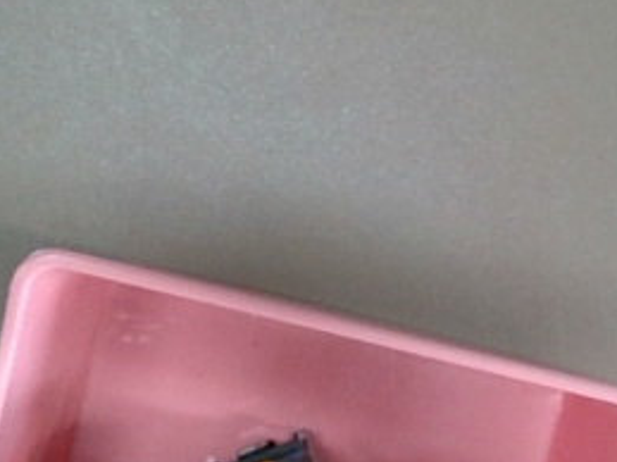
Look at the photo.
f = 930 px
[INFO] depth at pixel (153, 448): 24.6 cm.
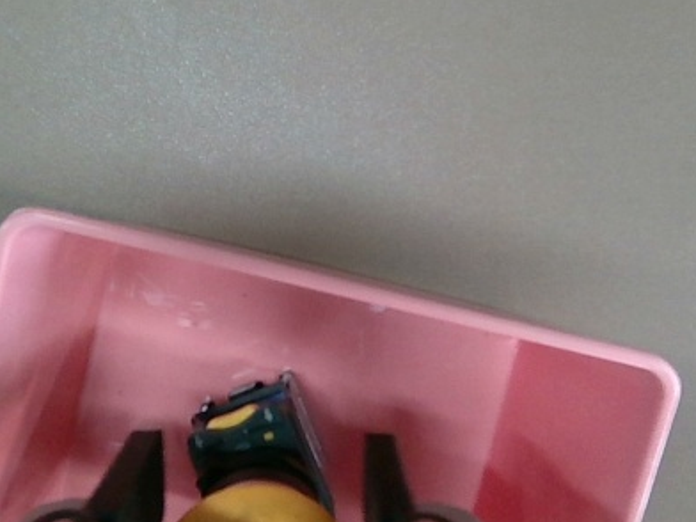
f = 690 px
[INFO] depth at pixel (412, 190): 20.8 cm.
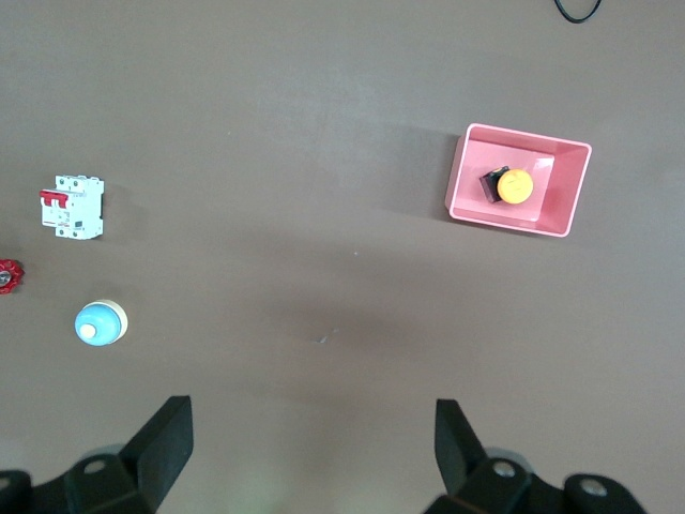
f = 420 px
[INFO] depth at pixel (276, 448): 62.9 cm.
